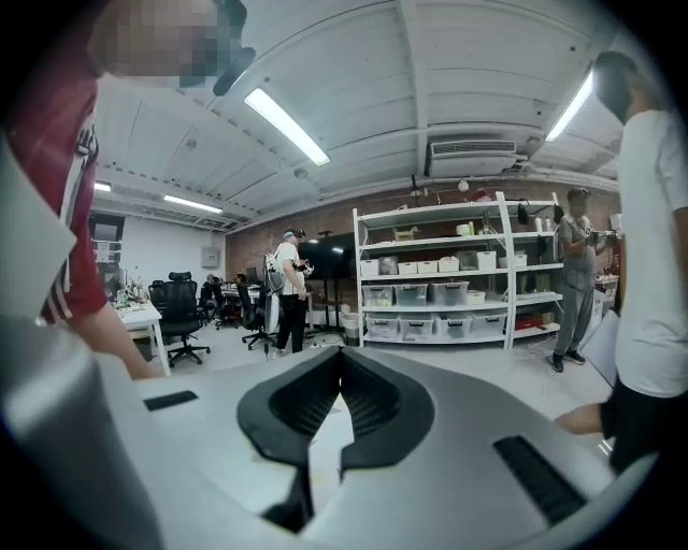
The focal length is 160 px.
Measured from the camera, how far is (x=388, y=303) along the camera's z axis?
2.118m

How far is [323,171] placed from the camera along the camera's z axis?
2.622 metres

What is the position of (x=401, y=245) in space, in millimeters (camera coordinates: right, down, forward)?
(744, -305, 2019)

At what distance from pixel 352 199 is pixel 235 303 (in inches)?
140.25

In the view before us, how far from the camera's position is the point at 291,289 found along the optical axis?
183.2cm

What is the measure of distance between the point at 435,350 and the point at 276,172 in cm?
368.0

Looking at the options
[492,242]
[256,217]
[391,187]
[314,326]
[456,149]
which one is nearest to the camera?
[456,149]

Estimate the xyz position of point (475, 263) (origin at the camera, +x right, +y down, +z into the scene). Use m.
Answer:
(1.594, -0.064, 1.653)

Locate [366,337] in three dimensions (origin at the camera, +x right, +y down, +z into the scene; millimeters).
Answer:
(311, 962, 2159)

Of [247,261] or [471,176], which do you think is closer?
[471,176]

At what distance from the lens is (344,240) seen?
252.5 cm

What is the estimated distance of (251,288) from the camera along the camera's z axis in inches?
132.32

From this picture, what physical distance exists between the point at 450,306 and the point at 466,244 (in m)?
1.027

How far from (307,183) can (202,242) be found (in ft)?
12.735

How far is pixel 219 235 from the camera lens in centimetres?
450.2

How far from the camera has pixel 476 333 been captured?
5.243ft

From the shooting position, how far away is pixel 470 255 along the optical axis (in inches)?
66.02

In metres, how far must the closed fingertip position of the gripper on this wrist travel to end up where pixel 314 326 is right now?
3.359

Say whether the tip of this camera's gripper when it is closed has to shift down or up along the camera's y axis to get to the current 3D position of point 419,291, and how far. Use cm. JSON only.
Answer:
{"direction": "down", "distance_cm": 23.0}

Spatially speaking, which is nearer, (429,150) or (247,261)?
(429,150)

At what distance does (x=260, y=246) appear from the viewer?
394.6cm

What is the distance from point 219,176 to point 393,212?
303.2cm

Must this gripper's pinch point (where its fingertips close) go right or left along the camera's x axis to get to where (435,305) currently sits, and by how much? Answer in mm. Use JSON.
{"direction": "right", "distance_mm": 1152}

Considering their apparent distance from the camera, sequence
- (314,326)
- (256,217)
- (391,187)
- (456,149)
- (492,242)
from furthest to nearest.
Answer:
(256,217), (314,326), (391,187), (492,242), (456,149)

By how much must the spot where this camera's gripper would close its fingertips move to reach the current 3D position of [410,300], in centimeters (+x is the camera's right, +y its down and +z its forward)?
(85.7, 34.7, 187.4)

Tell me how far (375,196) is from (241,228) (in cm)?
379.2

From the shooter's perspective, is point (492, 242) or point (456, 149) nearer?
point (456, 149)
